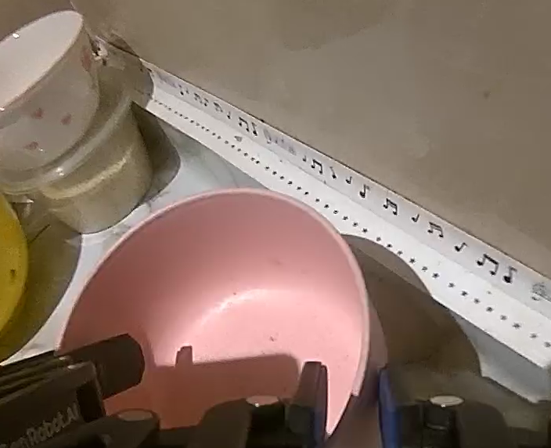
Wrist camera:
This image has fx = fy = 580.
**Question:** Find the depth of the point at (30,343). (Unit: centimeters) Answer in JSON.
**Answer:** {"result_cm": 36.1}

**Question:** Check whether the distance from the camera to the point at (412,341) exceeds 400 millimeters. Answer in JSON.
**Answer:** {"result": false}

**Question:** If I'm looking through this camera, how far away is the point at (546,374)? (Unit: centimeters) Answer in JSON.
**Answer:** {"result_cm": 18.6}

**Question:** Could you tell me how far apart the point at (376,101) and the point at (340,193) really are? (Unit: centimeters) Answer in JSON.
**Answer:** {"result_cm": 7.8}

